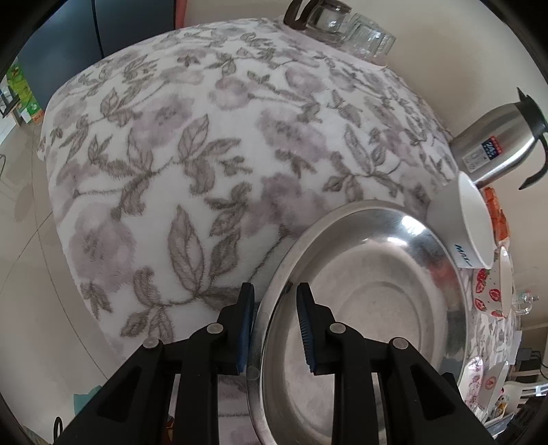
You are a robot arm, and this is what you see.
How far away from the viewer does the spot at (408, 189) sit?
=> Roughly 21.1 cm.
Report the depth value at the spot at (284, 246).
=> Its depth is about 15.6 cm.
Guess how far the spot at (117, 123) is from the lens.
=> That's 14.9 cm.
Quick check: how far is the spot at (113, 203) from the spot at (408, 189)?
=> approx 30.3 cm
Which is the more distant of the spot at (113, 203) and the spot at (408, 88)?
=> The spot at (408, 88) sits farther back.
Estimate the real-world distance between the spot at (408, 88) and the spot at (192, 291).
=> Around 59.5 cm, point to point.
Is the separation between the spot at (192, 291) and the camera under 20 cm? Return a boolean.
=> true
Tell me the distance from the viewpoint to the spot at (254, 257).
=> 14.9 cm, roughly.
